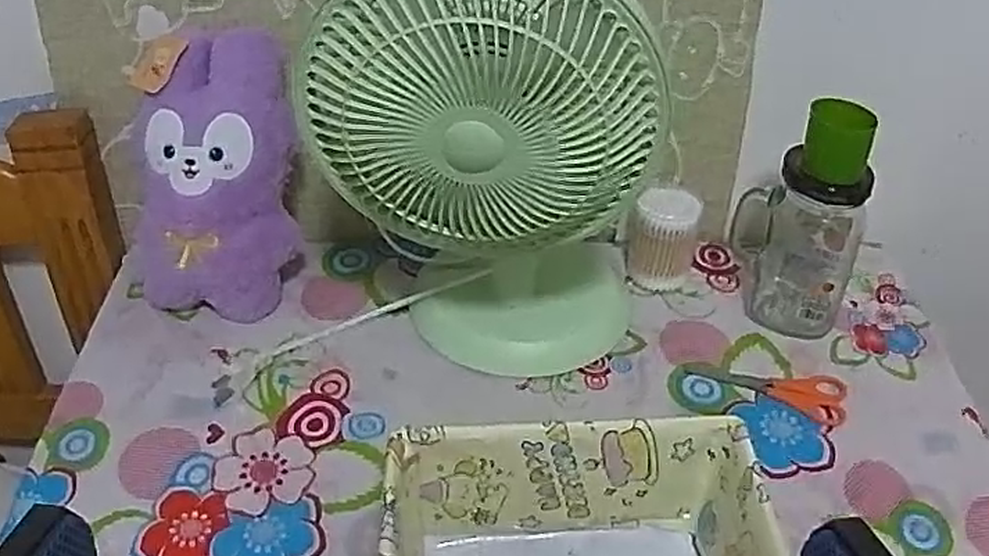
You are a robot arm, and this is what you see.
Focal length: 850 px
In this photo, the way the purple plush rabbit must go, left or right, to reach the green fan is right.
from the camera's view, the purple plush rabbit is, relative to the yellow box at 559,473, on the left.
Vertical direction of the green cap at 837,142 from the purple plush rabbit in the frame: up
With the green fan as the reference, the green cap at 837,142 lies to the right in the picture.
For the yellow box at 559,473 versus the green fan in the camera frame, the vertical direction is down.
